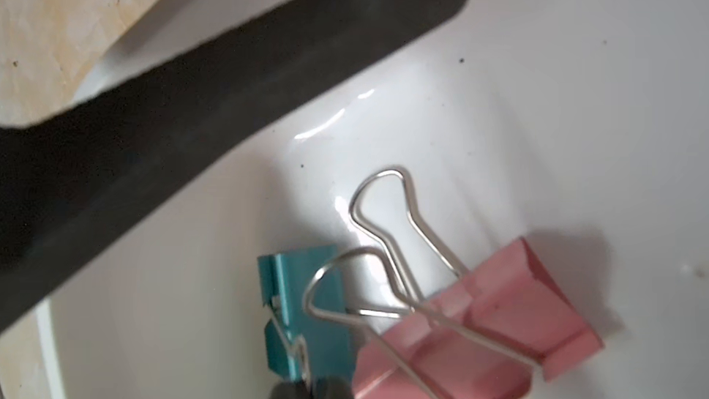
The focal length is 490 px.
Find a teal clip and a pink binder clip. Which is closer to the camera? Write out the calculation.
Teal clip: at (288, 269), depth: about 13.9 cm
Pink binder clip: at (498, 327), depth: about 11.2 cm
Depths: 11.2 < 13.9
Answer: pink binder clip
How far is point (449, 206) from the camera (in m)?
0.127
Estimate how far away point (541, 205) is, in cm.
11.5
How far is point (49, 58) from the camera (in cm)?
22.5
